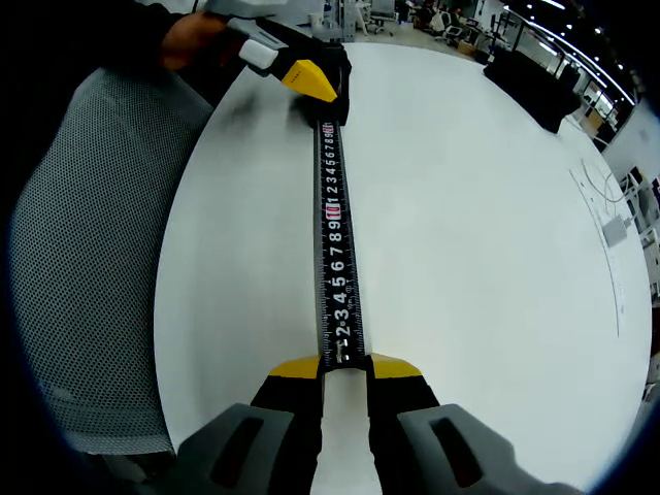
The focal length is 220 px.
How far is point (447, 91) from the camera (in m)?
0.245
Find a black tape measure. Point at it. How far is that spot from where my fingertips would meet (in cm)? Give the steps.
Where the fingertips would meet: pixel (345, 353), depth ≈ 12.5 cm
Black tape measure: pixel (337, 296), depth ≈ 12.9 cm
Ahead = object depth − fingertip depth = 12.9 − 12.5 = 0.4 cm
Right of the fingertips ≈ -0.5 cm
Down from the fingertips ≈ -3.6 cm
Total distance = √(ahead² + right² + down²) = √(0.4² + (-0.5)² + (-3.6)²) = 3.7 cm
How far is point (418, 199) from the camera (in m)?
0.165
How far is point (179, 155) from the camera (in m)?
0.217
